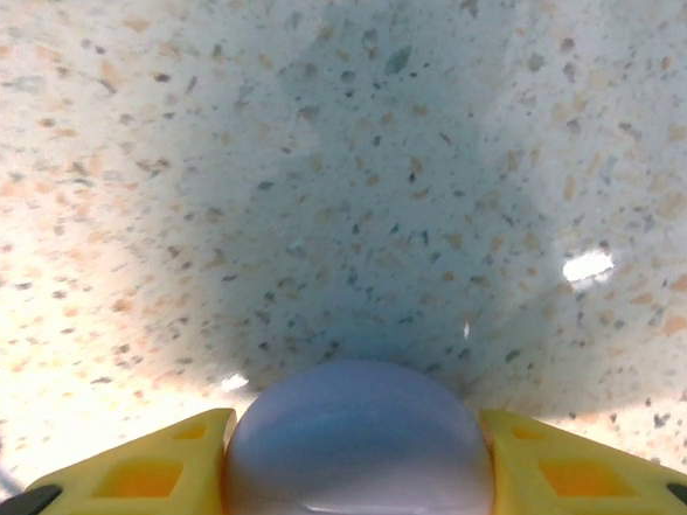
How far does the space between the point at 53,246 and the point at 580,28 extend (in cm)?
10.1

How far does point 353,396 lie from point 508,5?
0.209 feet

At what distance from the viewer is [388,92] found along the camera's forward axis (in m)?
0.073

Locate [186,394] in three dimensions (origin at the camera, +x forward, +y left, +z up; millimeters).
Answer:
(104, 36, -31)

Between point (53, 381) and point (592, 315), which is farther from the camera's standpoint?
point (53, 381)

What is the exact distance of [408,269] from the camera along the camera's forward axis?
0.278 feet

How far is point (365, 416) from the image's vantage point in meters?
0.072

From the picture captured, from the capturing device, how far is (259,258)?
0.287 ft

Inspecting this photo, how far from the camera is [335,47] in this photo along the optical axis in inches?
2.80

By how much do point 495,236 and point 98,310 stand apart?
0.269 feet

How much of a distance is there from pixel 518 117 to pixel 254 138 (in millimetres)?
43

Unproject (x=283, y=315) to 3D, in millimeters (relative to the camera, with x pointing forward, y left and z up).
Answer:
(92, 12, -12)

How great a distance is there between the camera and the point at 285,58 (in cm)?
7.3

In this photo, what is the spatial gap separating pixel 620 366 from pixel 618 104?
5.0 centimetres

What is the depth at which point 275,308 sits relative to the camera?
0.092 meters

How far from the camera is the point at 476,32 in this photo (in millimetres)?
68

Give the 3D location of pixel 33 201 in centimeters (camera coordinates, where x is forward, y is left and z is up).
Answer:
(8.9, 6.0, 1.1)

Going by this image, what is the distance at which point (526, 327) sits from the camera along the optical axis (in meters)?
0.086

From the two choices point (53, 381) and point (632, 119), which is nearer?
point (632, 119)

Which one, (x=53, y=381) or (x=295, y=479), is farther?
(x=53, y=381)

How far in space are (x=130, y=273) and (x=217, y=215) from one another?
0.024m
